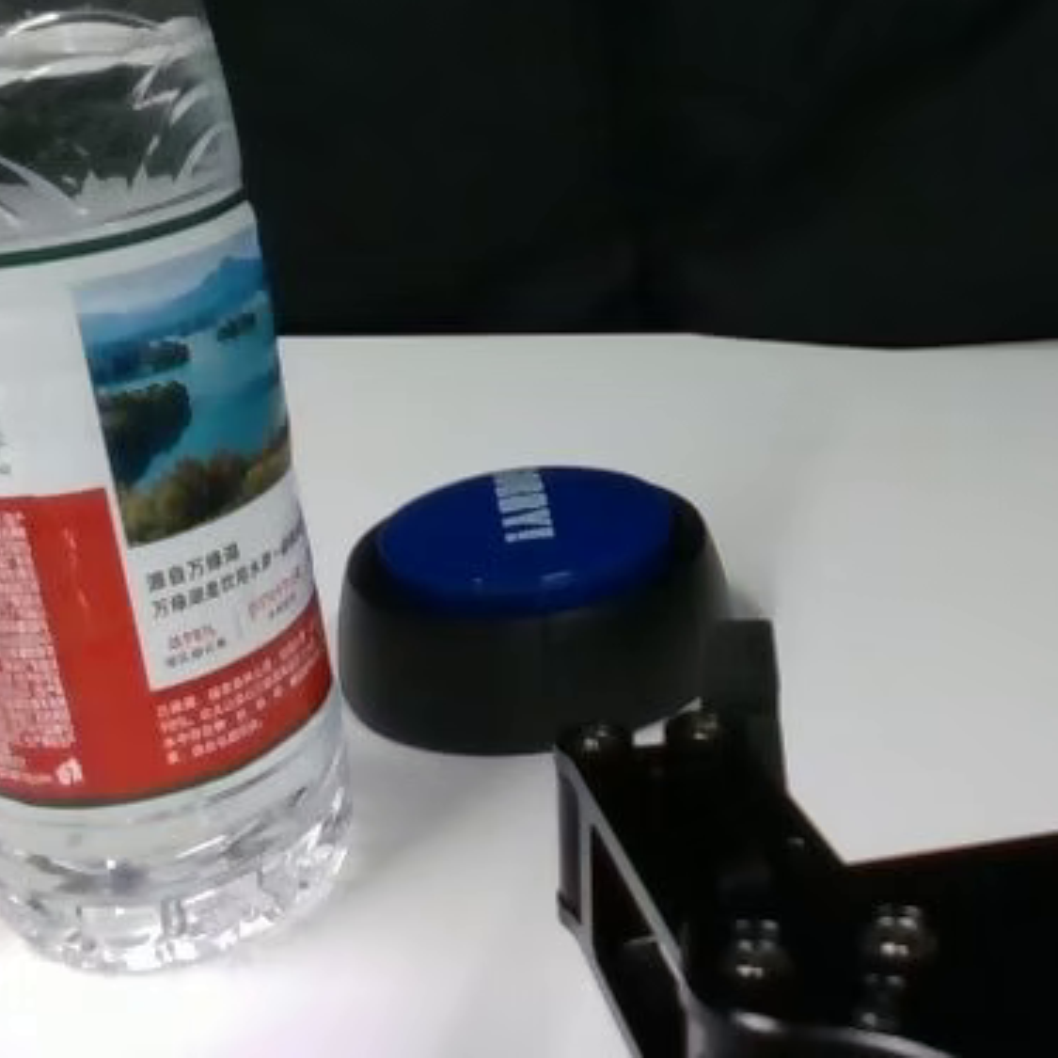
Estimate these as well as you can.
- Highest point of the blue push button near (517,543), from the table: 38 mm
